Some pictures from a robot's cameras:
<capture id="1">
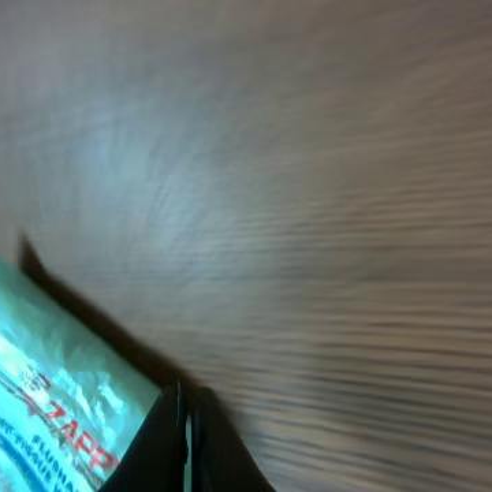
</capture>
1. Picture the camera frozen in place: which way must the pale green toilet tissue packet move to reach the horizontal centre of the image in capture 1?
right
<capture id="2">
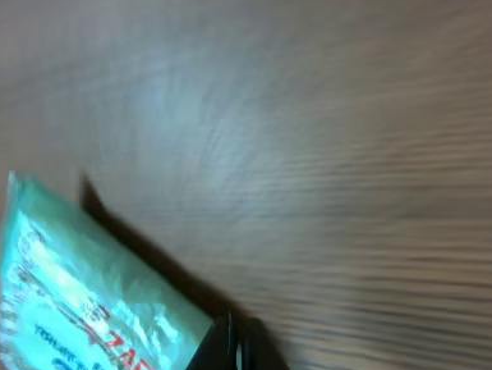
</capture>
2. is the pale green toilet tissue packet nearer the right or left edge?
left
